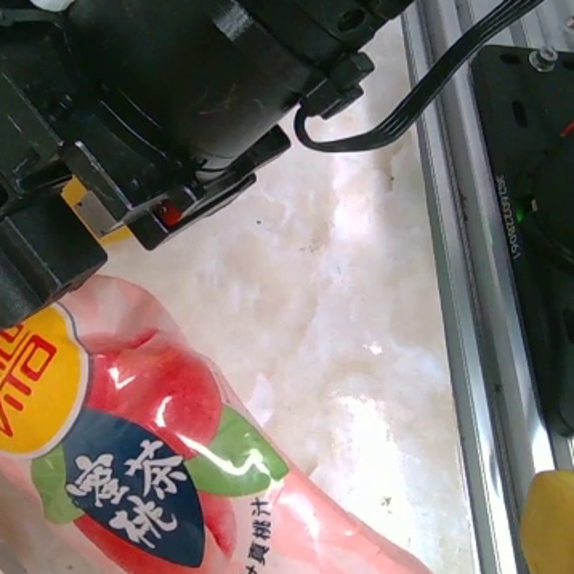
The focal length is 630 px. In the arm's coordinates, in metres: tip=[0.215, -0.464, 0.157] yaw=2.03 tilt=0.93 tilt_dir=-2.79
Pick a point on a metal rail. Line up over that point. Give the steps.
Metal rail: pixel (454, 279)
Spot straight below the gripper: (197, 534)
Offset right in the image ~ 0.114 m
Offset up in the image ~ 0.110 m
Image right, in the arm's axes = (cos(yaw), sin(yaw)) = (cos(2.03), sin(2.03)) = (-0.443, 0.896)
Image up, in the arm's axes = (-sin(yaw), cos(yaw)) = (-0.896, -0.443)
Move = offset right * image right + offset up * image up = 0.114 * (-0.443, 0.896) + 0.110 * (-0.896, -0.443) = (-0.149, 0.053) m
Target = tip + move = (0.215, -0.464) + (-0.149, 0.053) = (0.066, -0.411) m
Distance to move = sqrt((-0.149)**2 + 0.053**2) = 0.158 m
Lined up already (within 0.02 m)? 0.158 >= 0.02, so no
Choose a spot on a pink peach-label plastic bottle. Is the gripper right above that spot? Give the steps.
Pink peach-label plastic bottle: pixel (133, 472)
Spot straight below the gripper: (197, 534)
Offset right in the image ~ -0.017 m
Offset up in the image ~ 0.015 m
Image right, in the arm's axes = (cos(yaw), sin(yaw)) = (cos(2.03), sin(2.03)) = (-0.443, 0.896)
Image up, in the arm's axes = (-sin(yaw), cos(yaw)) = (-0.896, -0.443)
Move = offset right * image right + offset up * image up = -0.017 * (-0.443, 0.896) + 0.015 * (-0.896, -0.443) = (-0.006, -0.022) m
Target = tip + move = (0.215, -0.464) + (-0.006, -0.022) = (0.209, -0.486) m
Distance to move = sqrt((-0.006)**2 + (-0.022)**2) = 0.023 m
Lined up (within 0.02 m)? 0.023 >= 0.02, so no
